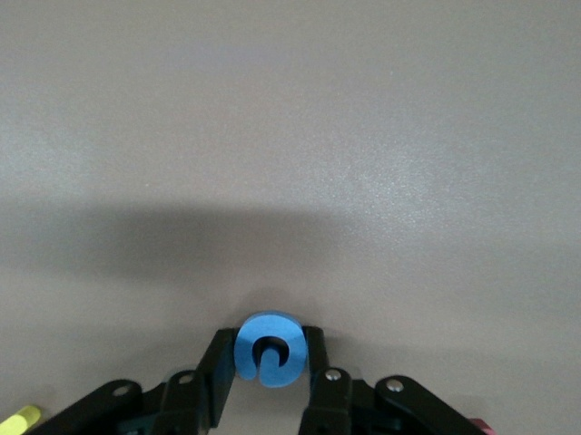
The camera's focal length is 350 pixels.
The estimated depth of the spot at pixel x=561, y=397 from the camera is 15.7cm.
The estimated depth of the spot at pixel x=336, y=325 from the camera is 15.6cm.
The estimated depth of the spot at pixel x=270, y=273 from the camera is 15.5cm.
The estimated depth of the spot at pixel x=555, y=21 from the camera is 15.3cm.
